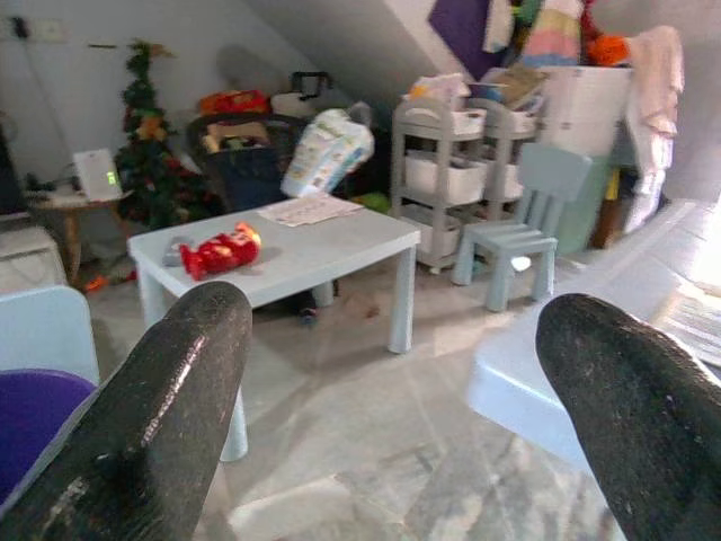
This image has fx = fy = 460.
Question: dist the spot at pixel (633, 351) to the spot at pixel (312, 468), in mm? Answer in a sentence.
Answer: The 3D distance between the spot at pixel (633, 351) and the spot at pixel (312, 468) comes to 1122mm.

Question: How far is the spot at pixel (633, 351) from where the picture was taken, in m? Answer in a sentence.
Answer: The z-distance from the camera to the spot at pixel (633, 351) is 0.075m.

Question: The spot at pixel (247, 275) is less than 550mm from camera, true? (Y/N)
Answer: N

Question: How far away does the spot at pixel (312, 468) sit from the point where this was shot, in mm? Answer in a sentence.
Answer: The depth of the spot at pixel (312, 468) is 1084mm.

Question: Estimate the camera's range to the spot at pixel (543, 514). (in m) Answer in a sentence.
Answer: Seen from the camera, the spot at pixel (543, 514) lies at a depth of 0.991m.

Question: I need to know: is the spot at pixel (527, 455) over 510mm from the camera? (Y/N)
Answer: Y

